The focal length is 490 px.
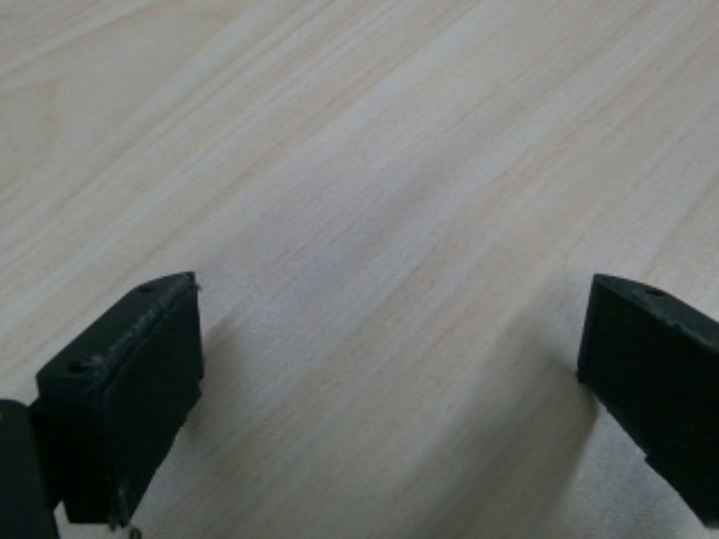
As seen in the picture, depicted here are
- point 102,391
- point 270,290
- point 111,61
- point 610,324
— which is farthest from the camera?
point 111,61

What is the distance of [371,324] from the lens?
111 millimetres

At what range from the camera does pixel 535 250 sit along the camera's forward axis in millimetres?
118

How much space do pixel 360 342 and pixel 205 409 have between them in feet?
0.119

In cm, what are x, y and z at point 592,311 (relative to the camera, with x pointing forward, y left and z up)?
(8.9, -4.2, -0.8)

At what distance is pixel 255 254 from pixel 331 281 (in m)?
0.020

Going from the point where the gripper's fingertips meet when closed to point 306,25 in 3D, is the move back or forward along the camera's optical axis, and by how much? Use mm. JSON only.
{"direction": "forward", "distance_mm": 31}

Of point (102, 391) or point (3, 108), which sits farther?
point (3, 108)

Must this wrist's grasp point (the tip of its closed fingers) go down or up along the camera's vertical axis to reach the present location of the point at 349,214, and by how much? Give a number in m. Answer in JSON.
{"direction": "up", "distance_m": 0.021}

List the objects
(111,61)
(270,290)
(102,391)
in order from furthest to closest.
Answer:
(111,61) > (270,290) > (102,391)

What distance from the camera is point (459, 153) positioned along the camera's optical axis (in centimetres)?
12.8

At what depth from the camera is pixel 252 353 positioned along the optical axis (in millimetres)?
107

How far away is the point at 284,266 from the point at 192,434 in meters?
0.042

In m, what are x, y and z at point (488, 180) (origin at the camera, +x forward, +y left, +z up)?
(0.125, -0.033, 0.023)

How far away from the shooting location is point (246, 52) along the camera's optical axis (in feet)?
0.458

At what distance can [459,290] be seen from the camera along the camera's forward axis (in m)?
0.114

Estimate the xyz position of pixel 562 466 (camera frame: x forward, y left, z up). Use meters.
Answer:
(0.101, -0.042, -0.040)

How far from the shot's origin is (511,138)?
0.427ft

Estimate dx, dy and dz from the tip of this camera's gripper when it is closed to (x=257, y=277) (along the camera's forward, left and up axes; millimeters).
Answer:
(0, 31, 6)

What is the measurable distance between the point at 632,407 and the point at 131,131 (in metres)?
0.130

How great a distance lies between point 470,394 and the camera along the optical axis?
10.5 cm

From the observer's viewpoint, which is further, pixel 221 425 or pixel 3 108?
pixel 3 108

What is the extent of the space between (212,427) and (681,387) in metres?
0.085

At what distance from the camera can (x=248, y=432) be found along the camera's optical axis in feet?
0.333

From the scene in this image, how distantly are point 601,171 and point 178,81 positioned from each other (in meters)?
0.116

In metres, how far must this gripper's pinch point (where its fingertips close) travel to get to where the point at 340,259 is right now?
0.015

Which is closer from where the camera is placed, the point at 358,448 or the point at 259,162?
the point at 358,448
